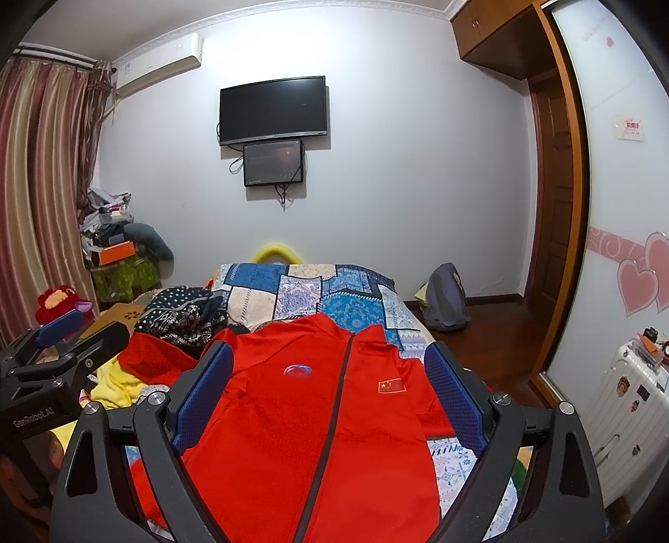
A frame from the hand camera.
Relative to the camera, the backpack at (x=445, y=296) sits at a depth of 1.58 m.
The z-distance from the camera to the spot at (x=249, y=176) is 1.49 m.
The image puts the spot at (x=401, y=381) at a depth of 0.50 m.
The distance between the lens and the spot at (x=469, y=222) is 1.66 m.
